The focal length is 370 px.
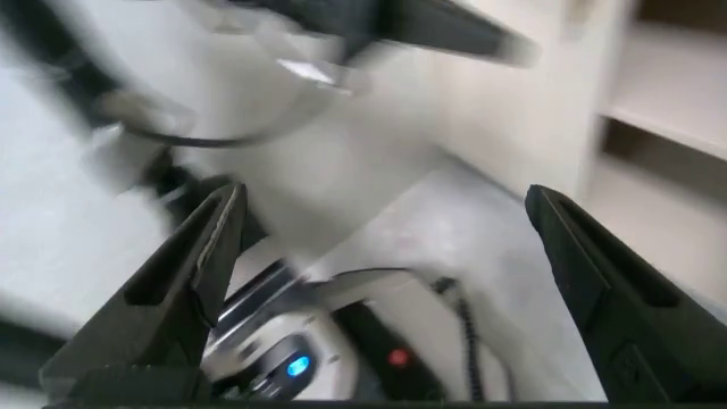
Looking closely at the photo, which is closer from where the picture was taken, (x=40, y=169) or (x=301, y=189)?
(x=40, y=169)

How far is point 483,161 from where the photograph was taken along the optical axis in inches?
32.95

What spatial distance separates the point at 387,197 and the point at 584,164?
53.8 cm

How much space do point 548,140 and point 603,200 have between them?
26.0 cm

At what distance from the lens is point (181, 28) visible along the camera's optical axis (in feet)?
1.954

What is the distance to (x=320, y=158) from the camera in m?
0.866

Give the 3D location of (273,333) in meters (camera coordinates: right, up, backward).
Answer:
(-0.119, -0.169, -0.488)

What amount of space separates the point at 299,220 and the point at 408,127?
0.361m

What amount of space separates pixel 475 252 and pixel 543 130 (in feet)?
1.378

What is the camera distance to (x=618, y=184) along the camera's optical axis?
0.778m

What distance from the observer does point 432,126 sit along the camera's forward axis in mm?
938

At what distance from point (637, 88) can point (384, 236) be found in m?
0.711

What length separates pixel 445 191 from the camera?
1095mm

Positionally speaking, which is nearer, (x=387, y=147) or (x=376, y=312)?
(x=376, y=312)

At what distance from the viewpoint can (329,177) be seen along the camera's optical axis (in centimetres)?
91.6

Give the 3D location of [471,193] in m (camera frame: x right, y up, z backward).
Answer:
(0.303, 0.029, -1.050)

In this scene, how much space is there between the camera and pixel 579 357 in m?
0.734

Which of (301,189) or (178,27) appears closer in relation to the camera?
(178,27)

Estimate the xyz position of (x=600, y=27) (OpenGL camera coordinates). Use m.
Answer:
(0.278, 0.208, -0.438)

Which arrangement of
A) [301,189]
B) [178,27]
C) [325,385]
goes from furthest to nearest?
[301,189] > [178,27] > [325,385]

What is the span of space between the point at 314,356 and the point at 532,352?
53.5 cm

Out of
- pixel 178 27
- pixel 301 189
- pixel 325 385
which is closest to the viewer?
pixel 325 385

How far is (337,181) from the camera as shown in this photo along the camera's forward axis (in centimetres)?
93.2
